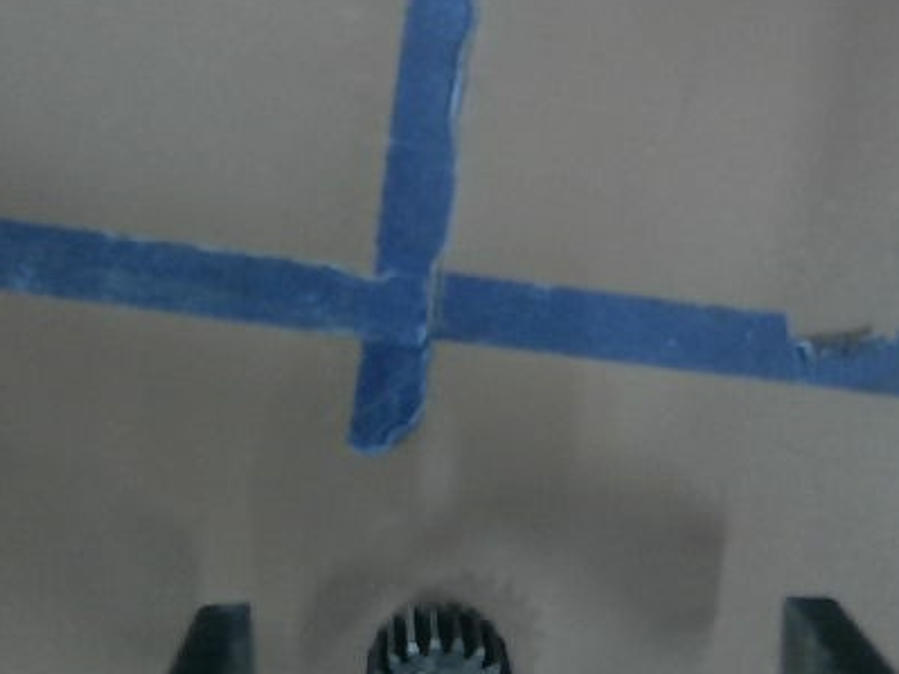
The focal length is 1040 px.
Prompt: Would you say the small dark toothed bearing gear at (438, 670) is left or right of the gripper?
Response: left

Prompt: I'd like the distance from the camera to the small dark toothed bearing gear at (438, 670). Roughly is fine.
Response: approximately 148 millimetres

